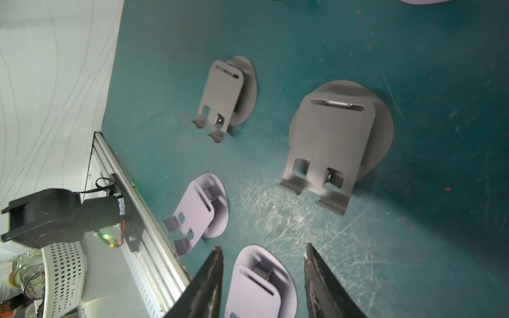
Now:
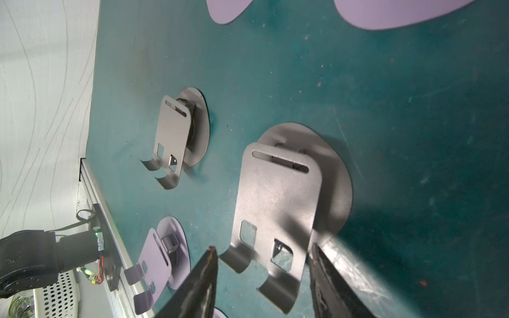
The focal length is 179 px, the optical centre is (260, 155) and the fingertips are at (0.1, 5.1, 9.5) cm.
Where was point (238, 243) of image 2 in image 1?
[291, 176]
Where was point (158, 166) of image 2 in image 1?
[203, 125]
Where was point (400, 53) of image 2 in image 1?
[439, 22]
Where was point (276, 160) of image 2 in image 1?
[332, 104]
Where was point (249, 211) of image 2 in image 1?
[303, 149]
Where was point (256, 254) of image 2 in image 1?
[308, 183]
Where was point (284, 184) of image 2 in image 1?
[339, 123]
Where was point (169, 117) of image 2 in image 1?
[219, 80]
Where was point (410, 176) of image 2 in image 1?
[441, 112]
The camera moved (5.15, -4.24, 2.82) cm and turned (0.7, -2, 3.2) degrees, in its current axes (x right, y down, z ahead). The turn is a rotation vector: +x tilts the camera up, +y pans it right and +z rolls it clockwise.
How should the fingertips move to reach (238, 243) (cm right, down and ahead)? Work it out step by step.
Same point in image 1: (291, 176)
Lens distortion: small
With the camera's turn undone = (291, 176) rotated by (-0.7, 2, -3.2) degrees = (299, 176)
Disparity in y = 176 − 243 = -67 px
Pixels from centre = 176 − 155 = 21 px
Depth = (focal length × move down − pixels from centre × move ahead) / disparity = (179 × (-4.24) − 21 × 2.82) / (-67) = (-758.96 − 59.22) / (-67) = -818.18 / (-67) = 12.2 cm
Right of the camera ≈ -1.5 cm
Down from the camera ≈ 5.6 cm
From the fingertips = (right, down, depth) − fingertips = (-1.5, 5.6, 12.2) − (0.1, 5.1, 9.5) = (-1.6, 0.5, 2.7) cm
Between the fingers? no
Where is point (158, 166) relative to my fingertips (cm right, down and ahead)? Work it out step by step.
Same point in image 1: (203, 125)
Lens distortion: small
With the camera's turn undone = (203, 125) rotated by (-0.7, 2, -3.2) degrees = (208, 131)
Disparity in x = 208 − 158 = 50 px
Pixels from centre = 208 − 260 = -52 px
Depth = (focal length × move right − pixels from centre × move ahead) / disparity = (179 × 5.15 − (-52) × 2.82) / 50 = (921.85 − (-146.64)) / 50 = 1068.49 / 50 = 21.4 cm
Right of the camera = (x − centre x) × depth / focal length = (158 − 260) × 21.4 / 179 = -12.2 cm
Down from the camera = (y − centre y) × depth / focal length = (166 − 155) × 21.4 / 179 = 1.3 cm
From the fingertips = (right, down, depth) − fingertips = (-12.2, 1.3, 21.4) − (0.1, 5.1, 9.5) = (-12.3, -3.8, 11.9) cm
Between the fingers? no
